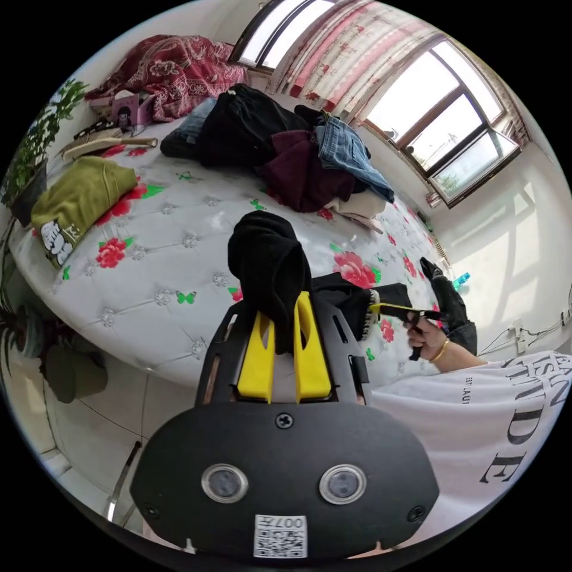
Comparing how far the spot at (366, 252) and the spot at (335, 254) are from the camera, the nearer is the spot at (335, 254).
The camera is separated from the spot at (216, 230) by 36.1 cm.
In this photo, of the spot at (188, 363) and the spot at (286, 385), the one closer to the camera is the spot at (188, 363).
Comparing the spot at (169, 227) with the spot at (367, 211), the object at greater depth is the spot at (367, 211).
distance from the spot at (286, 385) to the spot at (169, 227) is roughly 42.5 cm
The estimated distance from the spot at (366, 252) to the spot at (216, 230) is 52.9 cm.
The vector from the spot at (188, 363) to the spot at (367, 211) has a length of 76.9 cm.
